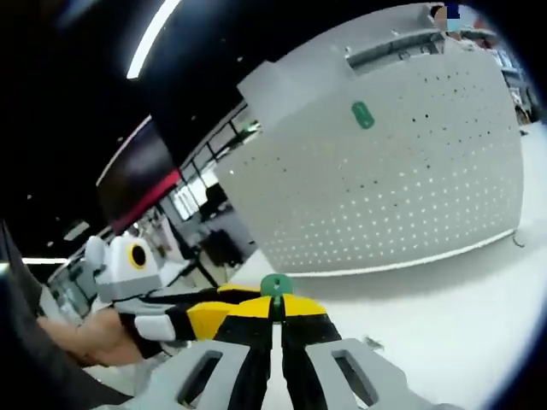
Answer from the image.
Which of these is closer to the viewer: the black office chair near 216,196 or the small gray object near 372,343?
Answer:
The small gray object
